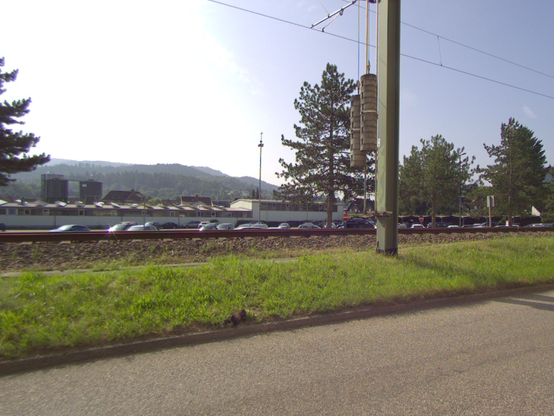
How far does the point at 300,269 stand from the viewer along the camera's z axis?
6.73m

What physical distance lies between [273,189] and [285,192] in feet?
3.26

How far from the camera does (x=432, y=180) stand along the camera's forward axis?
29996mm

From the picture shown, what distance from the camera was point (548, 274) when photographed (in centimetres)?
788

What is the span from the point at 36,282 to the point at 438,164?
3035 cm

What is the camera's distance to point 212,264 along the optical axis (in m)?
6.26

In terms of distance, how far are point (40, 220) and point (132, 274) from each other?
285ft

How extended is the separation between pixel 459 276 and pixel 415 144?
29.6 metres

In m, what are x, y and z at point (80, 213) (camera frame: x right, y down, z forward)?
(-40.39, 1.21, 82.91)

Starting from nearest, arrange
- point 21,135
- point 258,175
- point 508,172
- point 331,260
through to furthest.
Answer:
point 331,260, point 21,135, point 508,172, point 258,175

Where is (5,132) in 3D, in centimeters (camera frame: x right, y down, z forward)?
(-1271, -342, 1922)

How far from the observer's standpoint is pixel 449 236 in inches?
454

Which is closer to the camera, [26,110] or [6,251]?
[6,251]

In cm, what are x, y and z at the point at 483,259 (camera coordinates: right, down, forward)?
(483, 114, 840)

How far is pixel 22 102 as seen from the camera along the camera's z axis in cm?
2055

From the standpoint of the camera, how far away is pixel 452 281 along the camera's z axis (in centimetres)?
663

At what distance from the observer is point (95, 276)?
218 inches

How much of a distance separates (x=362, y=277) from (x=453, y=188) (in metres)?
27.0

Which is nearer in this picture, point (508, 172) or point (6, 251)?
point (6, 251)

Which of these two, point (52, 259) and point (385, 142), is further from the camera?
point (385, 142)

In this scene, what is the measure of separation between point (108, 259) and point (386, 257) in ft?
18.2

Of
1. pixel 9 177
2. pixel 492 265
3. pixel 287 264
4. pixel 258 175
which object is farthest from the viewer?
pixel 258 175

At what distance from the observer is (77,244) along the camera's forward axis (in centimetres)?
780
